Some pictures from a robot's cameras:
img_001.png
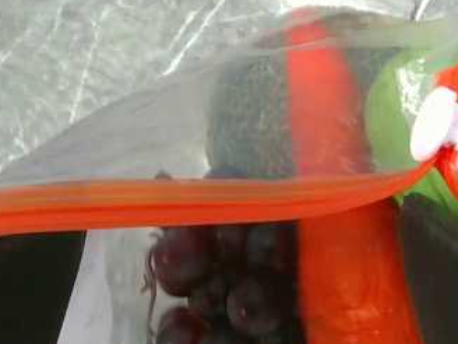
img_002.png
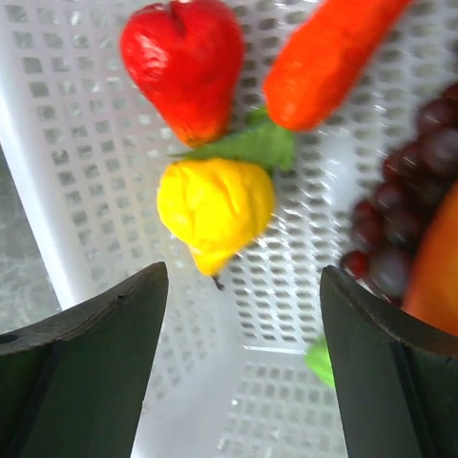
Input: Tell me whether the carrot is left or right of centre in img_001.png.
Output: right
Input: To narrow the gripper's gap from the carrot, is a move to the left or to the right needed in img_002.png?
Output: right
